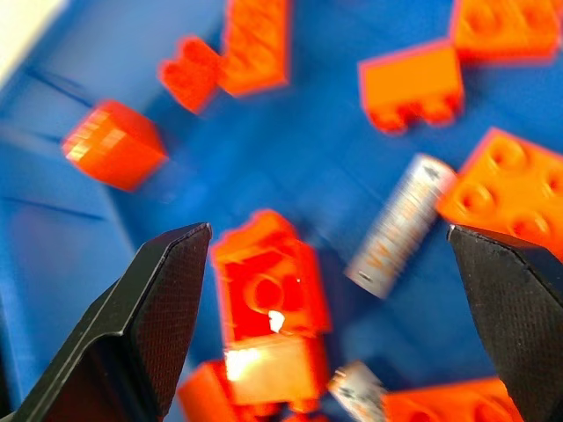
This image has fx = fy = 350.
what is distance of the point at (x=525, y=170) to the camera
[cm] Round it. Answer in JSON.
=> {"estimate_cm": 10}
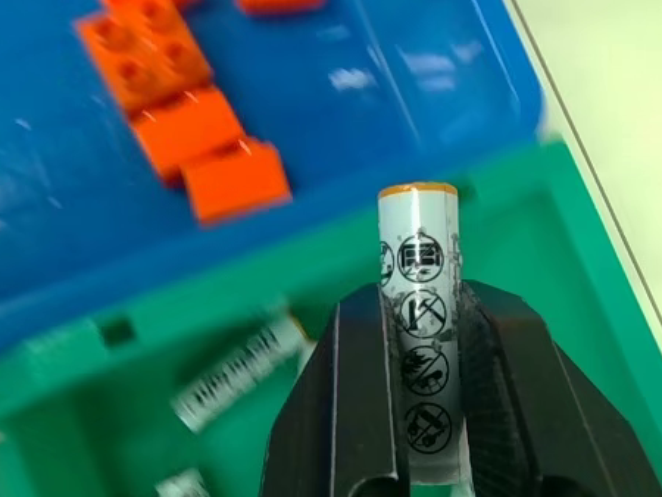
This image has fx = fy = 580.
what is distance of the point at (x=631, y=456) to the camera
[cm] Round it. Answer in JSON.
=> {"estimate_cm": 6}
